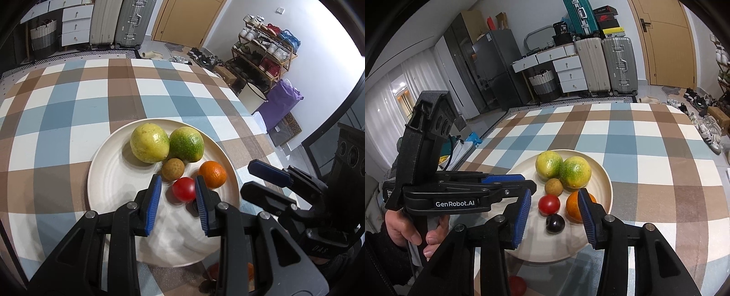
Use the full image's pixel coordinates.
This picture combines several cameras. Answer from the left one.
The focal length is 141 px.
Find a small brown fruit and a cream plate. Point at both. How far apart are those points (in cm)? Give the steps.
Small brown fruit: pixel (172, 169), depth: about 19.2 cm
Cream plate: pixel (109, 182), depth: about 17.0 cm
Gap in the image plane: about 8.8 cm
Depth gap = 19.2 - 17.0 = 2.2 cm
Straight-line distance = sqrt(gap in the image plane^2 + depth gap^2) = sqrt(8.8^2 + 2.2^2) = 9.1 cm
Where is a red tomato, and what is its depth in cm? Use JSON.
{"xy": [183, 189], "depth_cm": 18.0}
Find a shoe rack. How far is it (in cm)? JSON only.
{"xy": [264, 59], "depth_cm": 119.2}
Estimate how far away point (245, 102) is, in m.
1.334
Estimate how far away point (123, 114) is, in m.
0.253
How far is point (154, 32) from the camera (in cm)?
188.5
